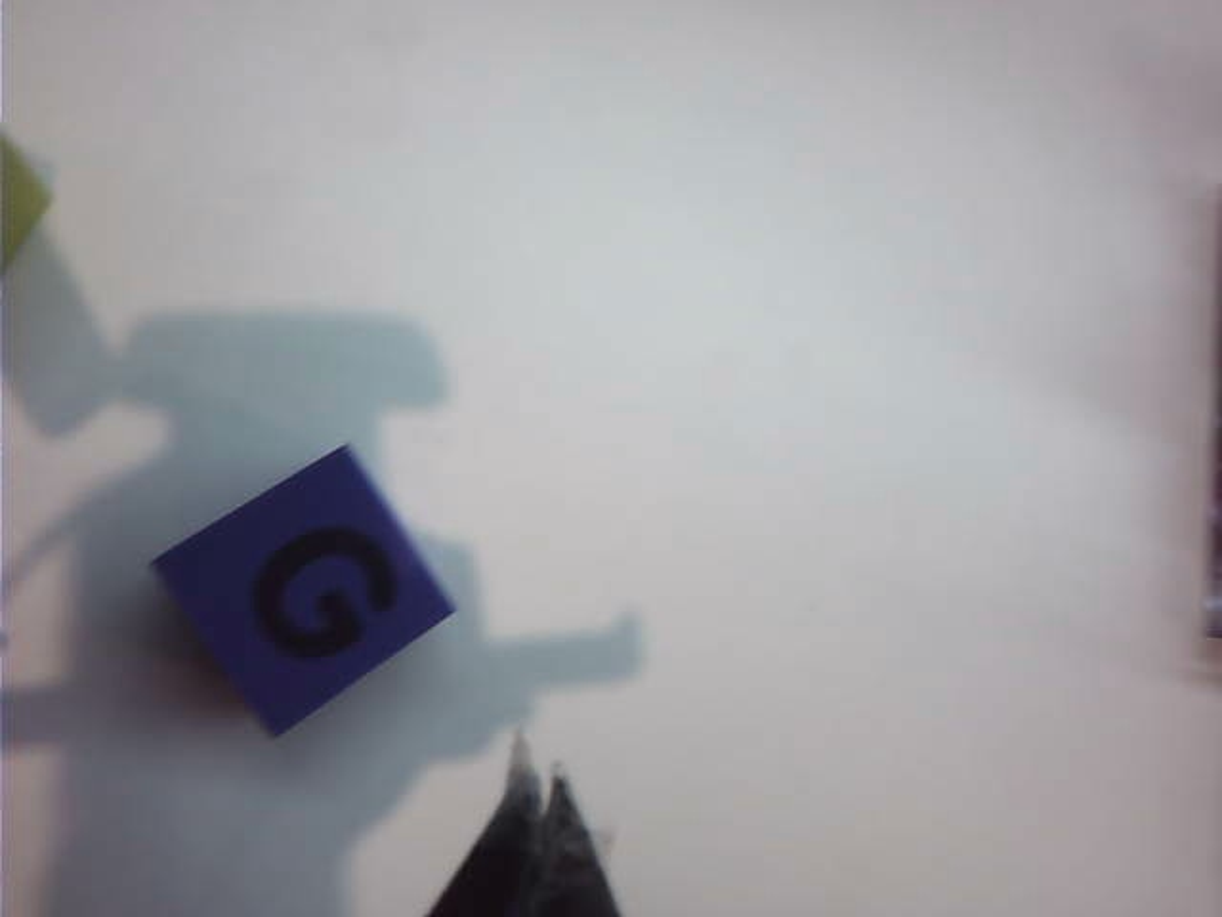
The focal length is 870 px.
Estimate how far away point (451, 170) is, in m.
0.28
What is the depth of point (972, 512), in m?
0.34
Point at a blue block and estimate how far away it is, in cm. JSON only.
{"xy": [302, 587], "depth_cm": 20.9}
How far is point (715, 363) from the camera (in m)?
0.31
